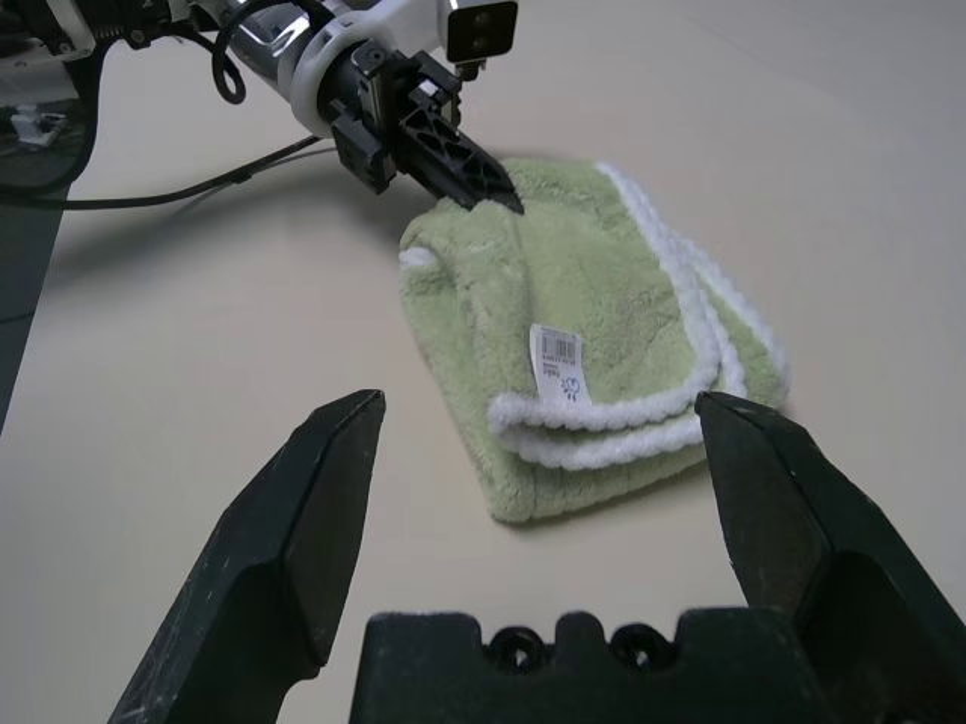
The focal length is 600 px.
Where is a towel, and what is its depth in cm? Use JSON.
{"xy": [575, 325], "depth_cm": 24.6}
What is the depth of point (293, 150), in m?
0.40
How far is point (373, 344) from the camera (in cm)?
28.2
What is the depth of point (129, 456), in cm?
23.5
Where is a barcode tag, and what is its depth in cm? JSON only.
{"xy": [554, 350], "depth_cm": 22.9}
